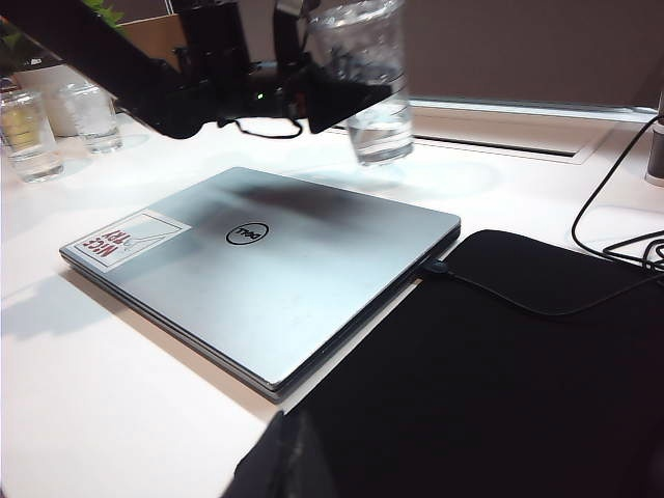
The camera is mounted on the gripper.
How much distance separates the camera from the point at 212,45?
46.7 centimetres
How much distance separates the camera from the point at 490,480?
21.8 centimetres
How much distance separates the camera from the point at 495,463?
22.5 centimetres
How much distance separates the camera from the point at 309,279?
36.2 centimetres
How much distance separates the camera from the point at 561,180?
48.7 centimetres
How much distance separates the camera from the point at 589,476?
21.4 centimetres
